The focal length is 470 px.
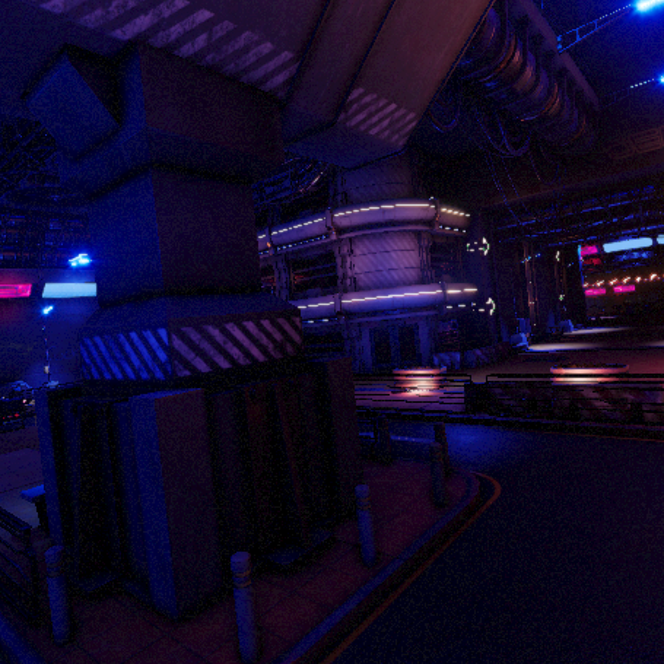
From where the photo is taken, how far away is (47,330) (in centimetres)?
3165

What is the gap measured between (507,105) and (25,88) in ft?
51.9

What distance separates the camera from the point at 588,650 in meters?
4.98

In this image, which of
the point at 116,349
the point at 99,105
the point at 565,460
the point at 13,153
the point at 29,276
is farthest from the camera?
the point at 29,276

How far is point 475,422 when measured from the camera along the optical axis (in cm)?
1432

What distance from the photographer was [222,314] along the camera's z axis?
6951 mm

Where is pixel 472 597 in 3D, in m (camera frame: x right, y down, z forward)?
(1.71, 3.29, 5.96)

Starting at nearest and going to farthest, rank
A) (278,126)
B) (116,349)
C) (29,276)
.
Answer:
(116,349)
(278,126)
(29,276)

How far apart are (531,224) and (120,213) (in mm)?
30096

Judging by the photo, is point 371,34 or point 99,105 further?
point 371,34

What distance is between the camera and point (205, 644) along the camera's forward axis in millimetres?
5109

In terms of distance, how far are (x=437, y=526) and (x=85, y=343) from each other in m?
6.59

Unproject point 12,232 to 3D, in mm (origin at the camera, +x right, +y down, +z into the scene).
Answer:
(-20606, -6394, 28553)

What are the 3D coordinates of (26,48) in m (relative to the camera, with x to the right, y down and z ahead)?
(-4.06, -3.76, 5.88)

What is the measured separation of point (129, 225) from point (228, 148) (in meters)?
1.98

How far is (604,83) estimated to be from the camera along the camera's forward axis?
83.1 ft

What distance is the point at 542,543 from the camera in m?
7.15

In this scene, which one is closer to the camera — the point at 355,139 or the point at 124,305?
the point at 124,305

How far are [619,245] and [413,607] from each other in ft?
201

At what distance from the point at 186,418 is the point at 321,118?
21.7 feet

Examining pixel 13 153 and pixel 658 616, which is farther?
pixel 13 153

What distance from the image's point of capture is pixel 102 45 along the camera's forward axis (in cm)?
605

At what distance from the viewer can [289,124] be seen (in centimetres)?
936
